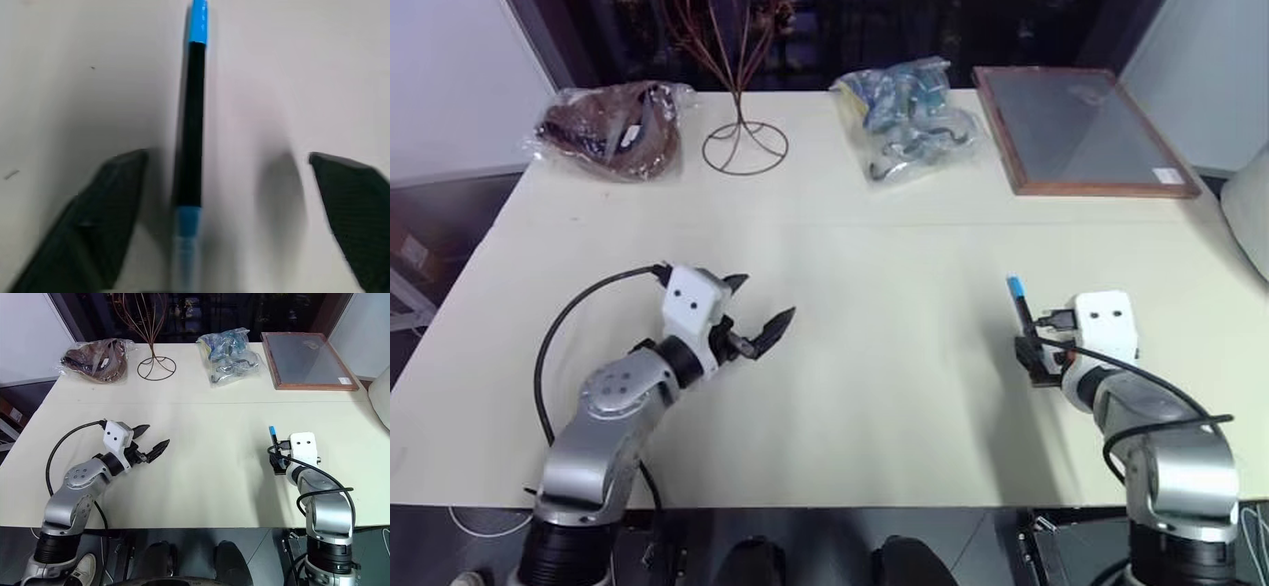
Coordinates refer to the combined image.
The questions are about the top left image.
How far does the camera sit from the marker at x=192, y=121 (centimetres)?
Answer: 9.9
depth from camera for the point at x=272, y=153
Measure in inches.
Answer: 4.5
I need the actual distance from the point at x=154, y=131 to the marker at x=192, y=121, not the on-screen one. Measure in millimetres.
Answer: 21
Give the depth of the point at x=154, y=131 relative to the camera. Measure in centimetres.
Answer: 11.1
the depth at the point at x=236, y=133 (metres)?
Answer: 0.117
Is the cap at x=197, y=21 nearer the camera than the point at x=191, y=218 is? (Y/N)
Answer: N
